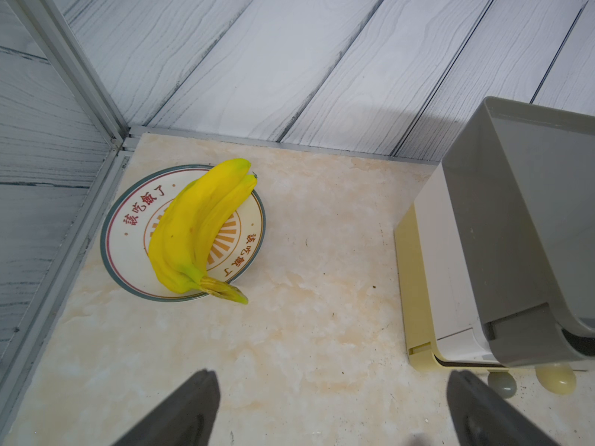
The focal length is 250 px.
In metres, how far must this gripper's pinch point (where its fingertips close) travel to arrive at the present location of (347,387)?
0.23

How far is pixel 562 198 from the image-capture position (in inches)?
6.83

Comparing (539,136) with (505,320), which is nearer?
(505,320)

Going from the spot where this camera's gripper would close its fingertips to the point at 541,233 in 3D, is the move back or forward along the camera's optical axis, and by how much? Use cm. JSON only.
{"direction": "forward", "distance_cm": 5.5}

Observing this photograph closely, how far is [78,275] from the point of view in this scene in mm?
339

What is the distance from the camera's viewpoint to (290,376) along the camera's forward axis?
0.29 m

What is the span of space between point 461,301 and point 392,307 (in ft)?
0.42

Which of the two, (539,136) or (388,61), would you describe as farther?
(388,61)

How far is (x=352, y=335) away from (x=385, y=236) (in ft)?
0.51

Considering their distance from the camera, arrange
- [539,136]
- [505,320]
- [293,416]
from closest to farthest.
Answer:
[505,320]
[539,136]
[293,416]

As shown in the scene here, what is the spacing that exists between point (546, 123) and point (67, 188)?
0.60 meters

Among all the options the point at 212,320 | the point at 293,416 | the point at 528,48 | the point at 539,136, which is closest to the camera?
the point at 539,136

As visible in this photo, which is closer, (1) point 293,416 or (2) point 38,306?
(1) point 293,416

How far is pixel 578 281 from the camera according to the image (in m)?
0.14

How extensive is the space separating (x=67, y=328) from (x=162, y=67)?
337mm

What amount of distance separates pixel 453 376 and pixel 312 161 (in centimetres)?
40.6

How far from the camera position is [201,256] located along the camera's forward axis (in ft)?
1.06

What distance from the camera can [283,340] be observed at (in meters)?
0.31

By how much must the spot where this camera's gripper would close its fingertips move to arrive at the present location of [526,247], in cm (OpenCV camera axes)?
(14.6, -4.0, 6.1)

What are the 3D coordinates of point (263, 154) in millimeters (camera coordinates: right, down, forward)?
(-56, -111, 454)

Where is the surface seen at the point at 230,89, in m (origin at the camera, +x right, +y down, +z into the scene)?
(-0.100, -0.194, 0.413)

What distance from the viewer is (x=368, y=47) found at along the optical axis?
1.160 ft

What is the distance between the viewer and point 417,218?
1.025 ft

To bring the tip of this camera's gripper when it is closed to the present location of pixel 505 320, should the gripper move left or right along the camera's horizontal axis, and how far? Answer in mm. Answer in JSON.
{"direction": "right", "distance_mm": 143}

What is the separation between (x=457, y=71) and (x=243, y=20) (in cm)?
31.4

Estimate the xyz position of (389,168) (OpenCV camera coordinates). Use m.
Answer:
(0.178, -0.096, 0.461)

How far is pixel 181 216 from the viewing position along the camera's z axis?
306mm
